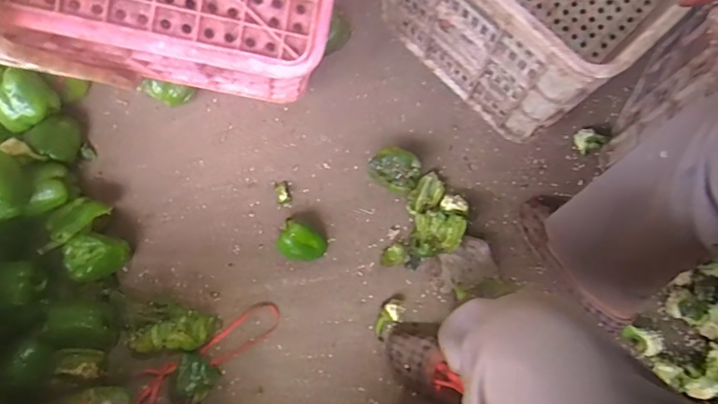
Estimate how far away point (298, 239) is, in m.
0.738
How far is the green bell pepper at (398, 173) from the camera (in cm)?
80.3
